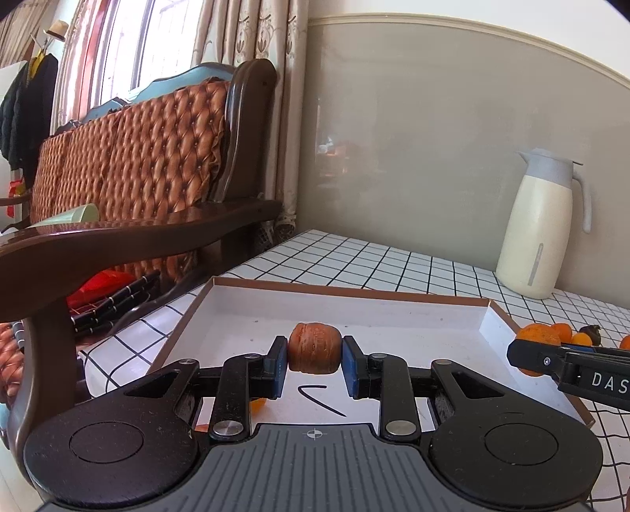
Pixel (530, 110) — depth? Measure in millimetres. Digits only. 439
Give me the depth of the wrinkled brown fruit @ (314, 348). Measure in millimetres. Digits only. 135
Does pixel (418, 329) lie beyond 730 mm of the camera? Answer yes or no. no
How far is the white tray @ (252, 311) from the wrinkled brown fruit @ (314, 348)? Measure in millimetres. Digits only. 201
